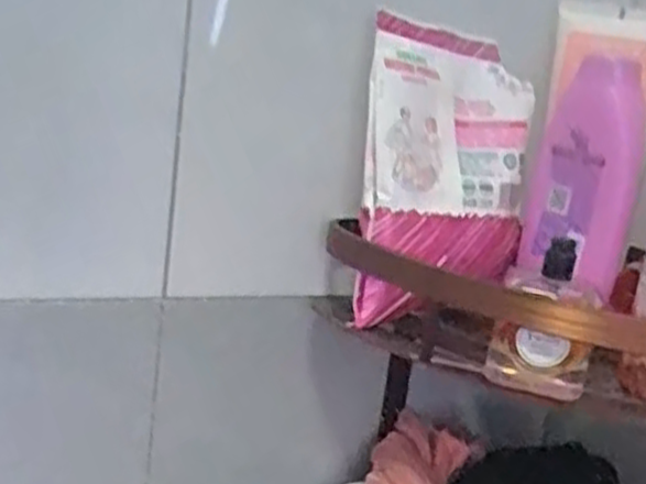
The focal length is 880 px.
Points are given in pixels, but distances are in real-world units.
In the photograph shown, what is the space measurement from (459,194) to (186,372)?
190mm

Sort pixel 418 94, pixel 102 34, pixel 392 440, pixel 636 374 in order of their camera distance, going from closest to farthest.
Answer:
pixel 102 34, pixel 636 374, pixel 418 94, pixel 392 440

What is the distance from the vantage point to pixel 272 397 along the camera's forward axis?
54.5 cm

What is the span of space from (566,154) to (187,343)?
0.787 feet

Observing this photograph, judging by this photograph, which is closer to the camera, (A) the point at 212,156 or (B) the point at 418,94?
(B) the point at 418,94

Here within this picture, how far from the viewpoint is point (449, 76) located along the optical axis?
1.718ft

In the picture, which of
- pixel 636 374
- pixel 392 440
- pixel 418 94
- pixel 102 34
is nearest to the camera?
pixel 102 34

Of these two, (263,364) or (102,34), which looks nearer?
(102,34)

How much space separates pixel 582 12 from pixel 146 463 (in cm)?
38.2

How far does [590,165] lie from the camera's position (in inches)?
19.26

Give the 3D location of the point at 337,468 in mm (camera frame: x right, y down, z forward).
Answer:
(10, 152, 585)

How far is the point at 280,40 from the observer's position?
0.597 metres

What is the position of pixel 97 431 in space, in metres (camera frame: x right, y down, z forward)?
(-0.130, 0.110, 0.498)

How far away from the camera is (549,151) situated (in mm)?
506

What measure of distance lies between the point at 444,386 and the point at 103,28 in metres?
0.356

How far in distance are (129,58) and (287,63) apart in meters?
0.221

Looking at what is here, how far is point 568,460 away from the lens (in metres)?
0.529

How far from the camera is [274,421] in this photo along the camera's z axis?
21.82 inches

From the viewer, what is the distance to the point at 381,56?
0.487 meters

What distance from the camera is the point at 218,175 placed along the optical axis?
60.3 cm

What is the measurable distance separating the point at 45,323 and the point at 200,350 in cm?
9.5

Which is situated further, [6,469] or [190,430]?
[190,430]

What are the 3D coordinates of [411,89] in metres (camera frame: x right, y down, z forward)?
(0.049, -0.085, 0.497)
